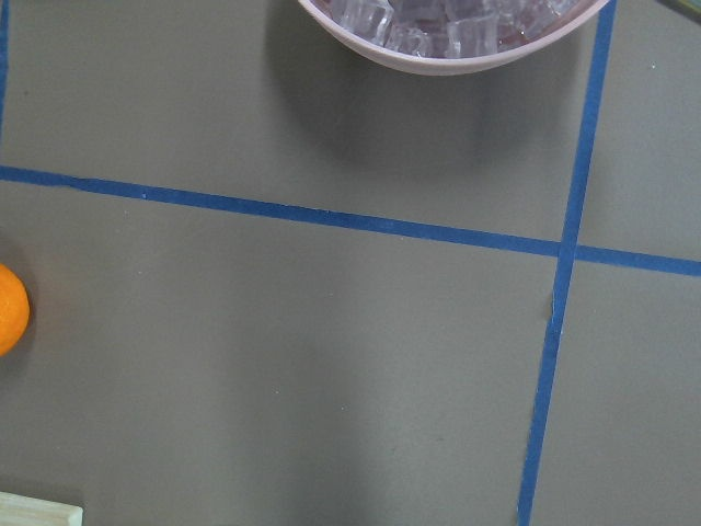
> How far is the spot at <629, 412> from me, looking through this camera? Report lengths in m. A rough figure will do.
It's roughly 0.34 m from the lens.
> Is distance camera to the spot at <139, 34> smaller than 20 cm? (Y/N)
N.
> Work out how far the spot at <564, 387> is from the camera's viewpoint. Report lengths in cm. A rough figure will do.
The spot at <564, 387> sits about 34 cm away.
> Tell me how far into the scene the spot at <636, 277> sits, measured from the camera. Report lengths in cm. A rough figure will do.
The camera is 33 cm from the spot at <636, 277>.
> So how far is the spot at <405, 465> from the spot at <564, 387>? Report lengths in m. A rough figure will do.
I get 0.12 m.
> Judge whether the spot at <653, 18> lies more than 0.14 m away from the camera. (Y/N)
Y.
